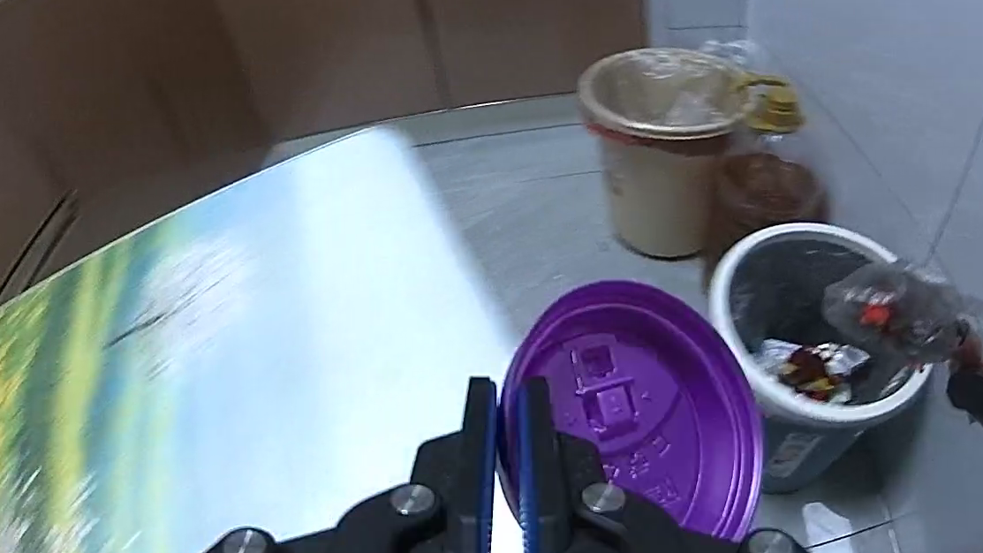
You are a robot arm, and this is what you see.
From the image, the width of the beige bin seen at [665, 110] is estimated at 19.4cm.
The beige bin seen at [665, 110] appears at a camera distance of 86.3cm.
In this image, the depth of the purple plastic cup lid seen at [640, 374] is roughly 13.8cm.
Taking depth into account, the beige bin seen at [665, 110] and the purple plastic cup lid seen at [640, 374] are 80.5cm apart.
